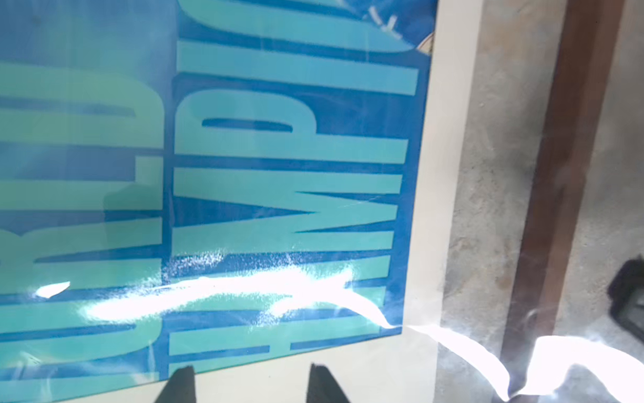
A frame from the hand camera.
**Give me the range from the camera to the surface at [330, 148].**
About 6.1 inches.

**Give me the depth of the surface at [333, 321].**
About 7.0 inches.

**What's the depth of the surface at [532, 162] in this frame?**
About 8.4 inches.

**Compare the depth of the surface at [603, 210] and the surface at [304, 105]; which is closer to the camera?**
The surface at [304, 105].

